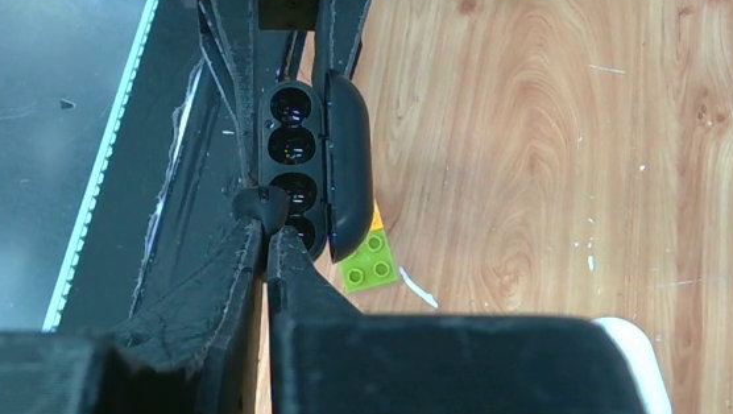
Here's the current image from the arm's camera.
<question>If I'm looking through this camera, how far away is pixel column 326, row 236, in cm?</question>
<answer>about 19.2 cm</answer>
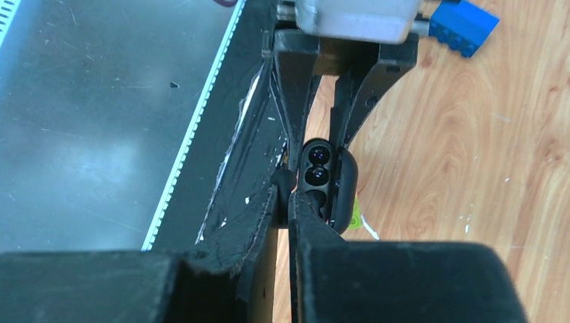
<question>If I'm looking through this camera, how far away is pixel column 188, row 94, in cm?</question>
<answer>about 43.9 cm</answer>
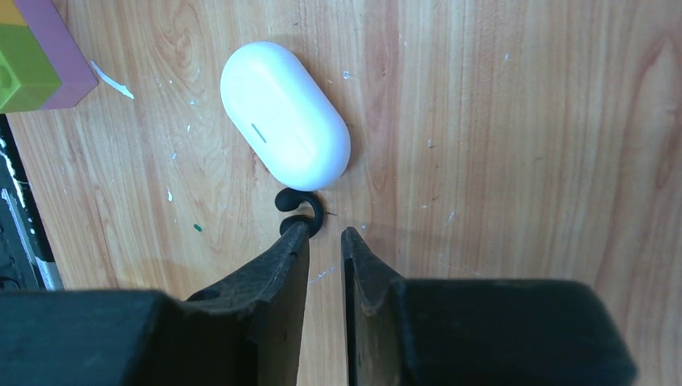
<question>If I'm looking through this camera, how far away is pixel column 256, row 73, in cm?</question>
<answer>about 13.6 cm</answer>
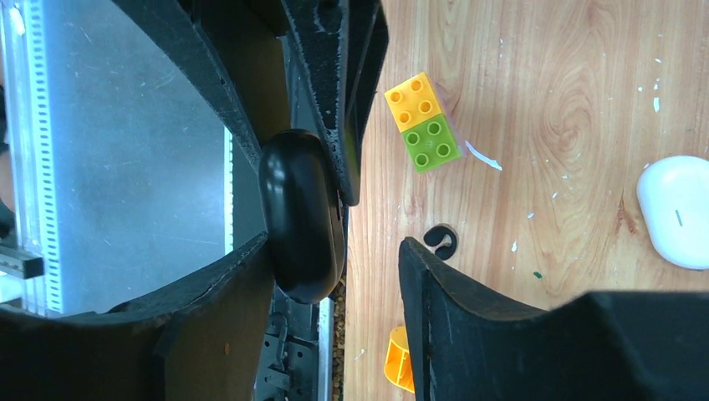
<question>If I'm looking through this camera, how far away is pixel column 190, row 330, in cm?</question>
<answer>about 7.1 cm</answer>
